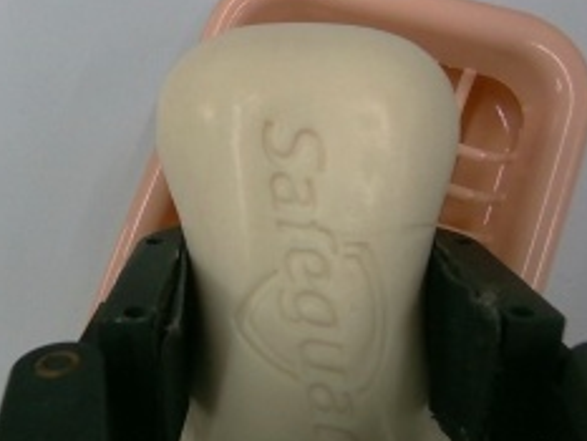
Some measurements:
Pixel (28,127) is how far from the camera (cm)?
16.6cm
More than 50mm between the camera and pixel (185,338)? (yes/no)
Yes
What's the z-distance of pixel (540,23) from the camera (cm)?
12.1cm
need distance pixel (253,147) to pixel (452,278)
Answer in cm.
3.4cm
